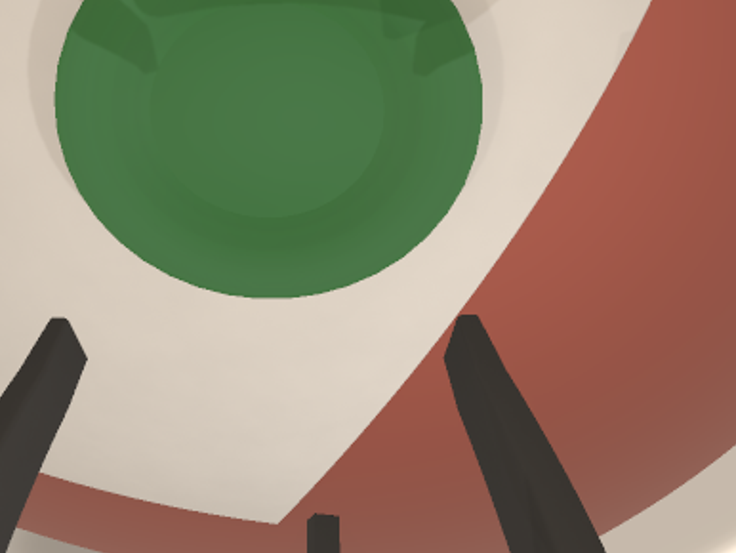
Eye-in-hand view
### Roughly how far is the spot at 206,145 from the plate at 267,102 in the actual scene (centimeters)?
The distance is about 4 centimeters.

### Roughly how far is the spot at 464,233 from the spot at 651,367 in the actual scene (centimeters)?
The distance is about 208 centimeters.

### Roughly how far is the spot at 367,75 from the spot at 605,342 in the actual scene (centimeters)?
The distance is about 177 centimeters.

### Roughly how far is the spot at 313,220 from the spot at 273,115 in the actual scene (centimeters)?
The distance is about 6 centimeters.

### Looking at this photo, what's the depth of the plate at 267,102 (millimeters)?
Maybe 184 millimeters.

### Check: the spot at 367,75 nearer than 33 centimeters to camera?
Yes

